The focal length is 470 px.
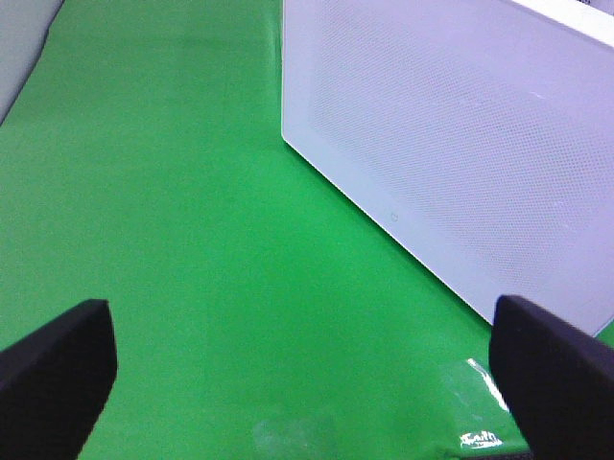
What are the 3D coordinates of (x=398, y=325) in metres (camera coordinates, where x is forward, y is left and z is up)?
(0.380, -0.075, -0.093)

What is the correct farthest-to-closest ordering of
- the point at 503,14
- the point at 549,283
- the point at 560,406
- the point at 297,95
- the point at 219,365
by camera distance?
the point at 297,95, the point at 219,365, the point at 549,283, the point at 503,14, the point at 560,406

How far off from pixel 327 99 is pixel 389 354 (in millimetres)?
213

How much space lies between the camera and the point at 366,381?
35.0cm

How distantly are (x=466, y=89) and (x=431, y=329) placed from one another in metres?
0.19

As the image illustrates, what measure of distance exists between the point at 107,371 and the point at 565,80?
233mm

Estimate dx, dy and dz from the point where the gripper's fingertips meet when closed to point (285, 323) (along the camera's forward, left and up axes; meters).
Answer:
(0.256, 0.016, -0.059)

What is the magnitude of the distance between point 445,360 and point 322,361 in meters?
0.09

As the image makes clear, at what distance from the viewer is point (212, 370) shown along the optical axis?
35.1cm

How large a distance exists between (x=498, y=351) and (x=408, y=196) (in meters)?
0.26

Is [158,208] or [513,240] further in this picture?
[158,208]

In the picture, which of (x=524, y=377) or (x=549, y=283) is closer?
(x=524, y=377)

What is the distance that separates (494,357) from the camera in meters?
0.12

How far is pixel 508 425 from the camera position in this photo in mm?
333

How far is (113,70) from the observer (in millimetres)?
594

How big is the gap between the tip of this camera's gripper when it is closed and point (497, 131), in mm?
209

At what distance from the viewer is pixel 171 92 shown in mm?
568

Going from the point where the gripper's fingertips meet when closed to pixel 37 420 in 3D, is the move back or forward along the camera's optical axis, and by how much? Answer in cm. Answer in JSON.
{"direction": "back", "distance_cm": 3.3}

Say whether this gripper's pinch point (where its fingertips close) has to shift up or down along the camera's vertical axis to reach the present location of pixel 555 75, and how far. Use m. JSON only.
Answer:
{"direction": "up", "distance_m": 0.098}

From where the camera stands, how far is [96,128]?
20.58 inches

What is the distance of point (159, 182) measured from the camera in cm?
47.3

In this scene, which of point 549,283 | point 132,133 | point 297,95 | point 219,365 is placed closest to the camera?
point 549,283

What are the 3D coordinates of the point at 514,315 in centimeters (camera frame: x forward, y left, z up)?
(11.0, -4.8, -2.5)

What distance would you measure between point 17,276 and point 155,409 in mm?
173

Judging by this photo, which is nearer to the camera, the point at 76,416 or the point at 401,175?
the point at 76,416

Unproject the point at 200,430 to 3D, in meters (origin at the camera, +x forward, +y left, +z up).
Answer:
(0.324, 0.071, -0.151)

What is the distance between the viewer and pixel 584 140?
0.784 feet
